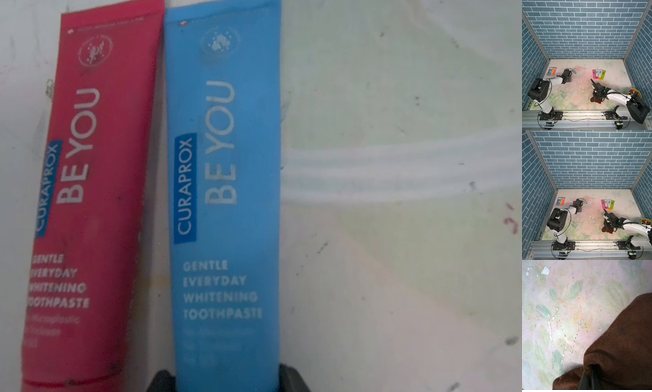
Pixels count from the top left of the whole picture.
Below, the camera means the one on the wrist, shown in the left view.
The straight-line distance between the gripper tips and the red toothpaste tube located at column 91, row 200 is 6.7 cm.
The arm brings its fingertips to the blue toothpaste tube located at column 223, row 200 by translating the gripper 0.1 cm to the left, 4.6 cm up and 1.8 cm forward.
